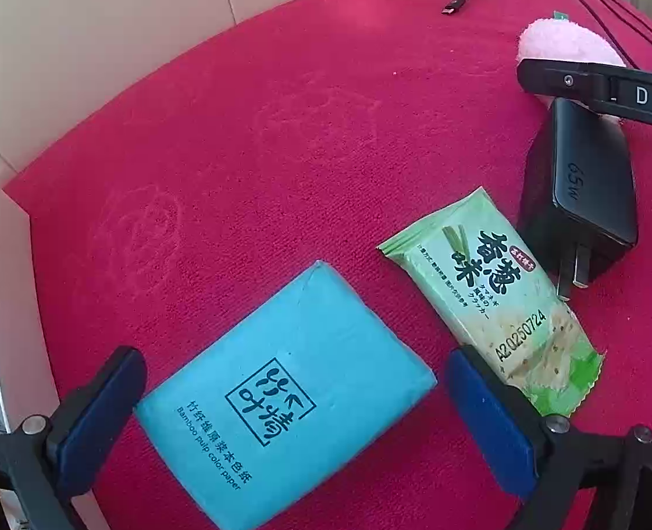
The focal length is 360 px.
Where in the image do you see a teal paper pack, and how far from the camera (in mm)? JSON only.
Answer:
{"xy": [288, 395], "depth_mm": 90}

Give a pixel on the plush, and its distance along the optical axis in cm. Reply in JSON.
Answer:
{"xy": [562, 43], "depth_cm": 13.5}

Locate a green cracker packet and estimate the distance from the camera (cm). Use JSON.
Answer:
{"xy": [492, 296], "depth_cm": 11.4}

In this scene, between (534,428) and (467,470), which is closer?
(534,428)

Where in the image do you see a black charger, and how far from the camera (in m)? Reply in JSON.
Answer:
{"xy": [579, 186], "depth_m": 0.100}

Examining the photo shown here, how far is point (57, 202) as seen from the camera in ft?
0.53

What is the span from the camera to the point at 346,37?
7.76 inches

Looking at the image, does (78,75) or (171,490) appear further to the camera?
(78,75)

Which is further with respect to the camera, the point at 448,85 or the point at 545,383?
the point at 448,85

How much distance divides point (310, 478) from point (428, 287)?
7.1 cm

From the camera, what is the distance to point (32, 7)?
0.361ft

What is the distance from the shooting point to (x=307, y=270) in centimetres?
10.7

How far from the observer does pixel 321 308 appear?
0.329ft

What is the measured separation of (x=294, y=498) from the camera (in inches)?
3.14

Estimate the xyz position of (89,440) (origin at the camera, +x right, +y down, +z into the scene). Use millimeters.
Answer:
(-56, 44, 66)

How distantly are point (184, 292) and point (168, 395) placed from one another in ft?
0.17

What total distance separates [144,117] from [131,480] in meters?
0.19

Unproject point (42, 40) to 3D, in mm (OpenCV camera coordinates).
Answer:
(-167, -133, 131)

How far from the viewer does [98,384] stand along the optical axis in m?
0.08

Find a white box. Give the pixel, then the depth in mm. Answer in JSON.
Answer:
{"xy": [3, 256], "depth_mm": 113}

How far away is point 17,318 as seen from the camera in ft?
0.35

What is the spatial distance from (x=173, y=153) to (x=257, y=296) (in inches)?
3.65
